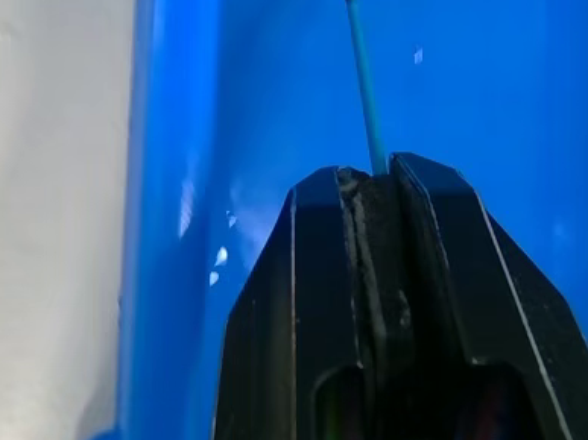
How far back is pixel (x=25, y=160) relative to pixel (x=445, y=439), as seen by the camera? Use a full sentence.

Along the optical axis, pixel (x=25, y=160) is offset behind pixel (x=445, y=439) by 7.9 cm.

How far back is pixel (x=23, y=240) relative to pixel (x=485, y=308), as seen by the camera? Use a full sentence.

Along the optical axis, pixel (x=23, y=240) is offset behind pixel (x=485, y=308) by 8.2 cm.

How far back is pixel (x=55, y=273) relative to pixel (x=385, y=242), as seen by the camera? Use a full sentence.

Along the optical axis, pixel (x=55, y=273) is offset behind pixel (x=385, y=242) by 7.1 cm.

